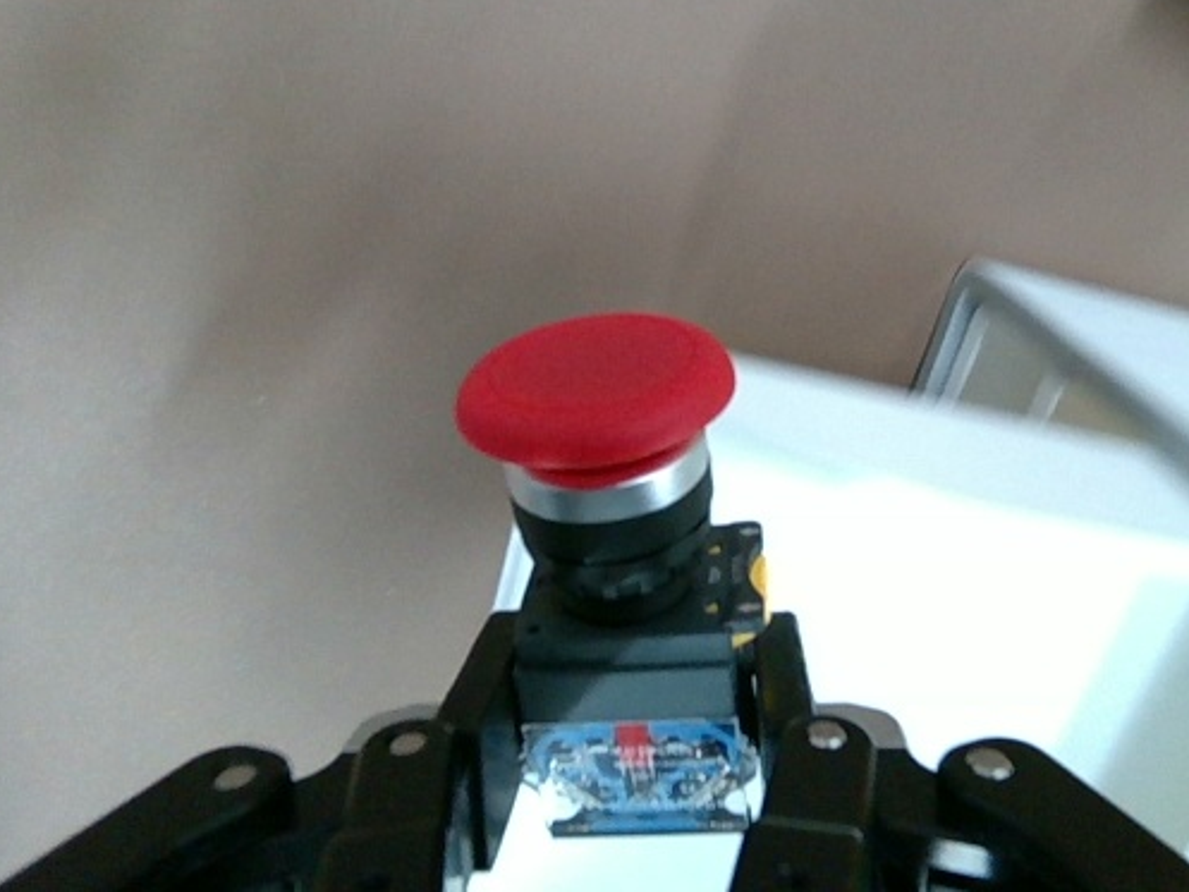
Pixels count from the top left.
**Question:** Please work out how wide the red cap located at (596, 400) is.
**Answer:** The span of the red cap located at (596, 400) from edge to edge is 3.9 cm.

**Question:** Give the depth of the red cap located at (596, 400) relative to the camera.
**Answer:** The camera sees the red cap located at (596, 400) at a depth of 12.6 cm.

